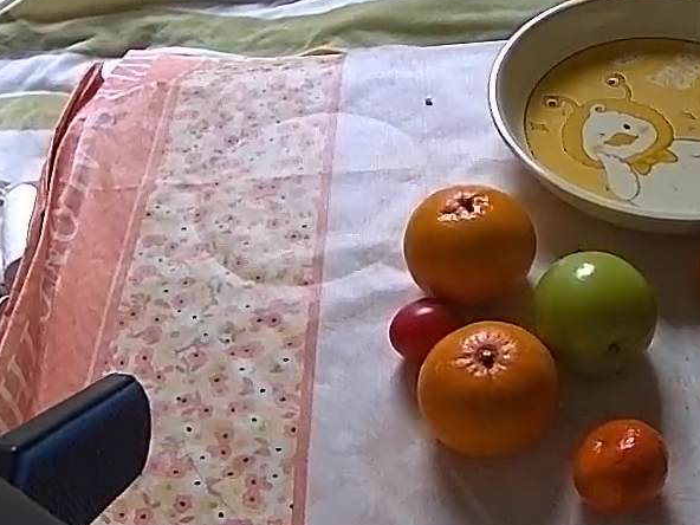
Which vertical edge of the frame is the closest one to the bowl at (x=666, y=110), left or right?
right
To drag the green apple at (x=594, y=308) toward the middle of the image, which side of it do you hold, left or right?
left
